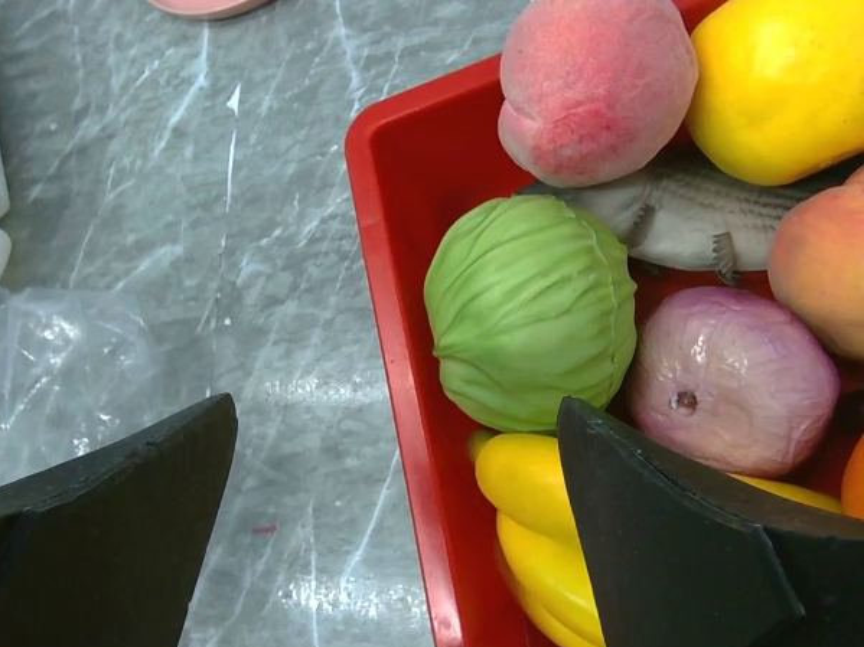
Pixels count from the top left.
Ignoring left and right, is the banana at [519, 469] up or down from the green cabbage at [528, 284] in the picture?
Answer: down
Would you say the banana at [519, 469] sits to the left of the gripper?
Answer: no
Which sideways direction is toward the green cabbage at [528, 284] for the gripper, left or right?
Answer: right
